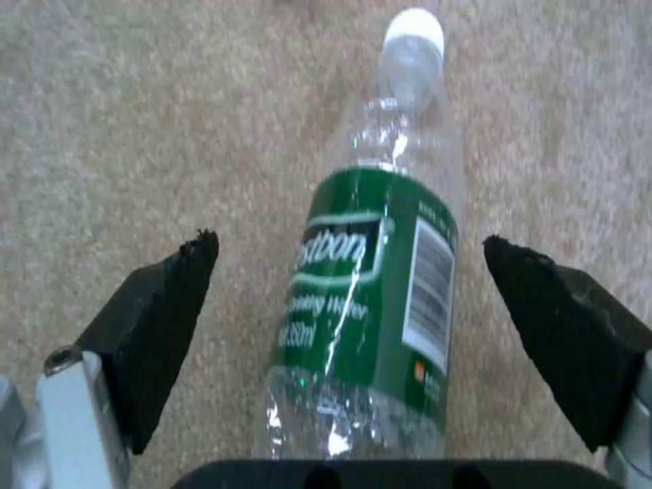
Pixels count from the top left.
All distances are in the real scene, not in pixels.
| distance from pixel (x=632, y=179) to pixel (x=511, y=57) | 8.6 centimetres |
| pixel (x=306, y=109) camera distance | 19.6 centimetres |
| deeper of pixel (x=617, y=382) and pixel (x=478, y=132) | Pixel (x=478, y=132) |
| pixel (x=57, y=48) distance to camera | 21.0 centimetres |
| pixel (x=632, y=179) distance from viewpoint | 18.4 centimetres |
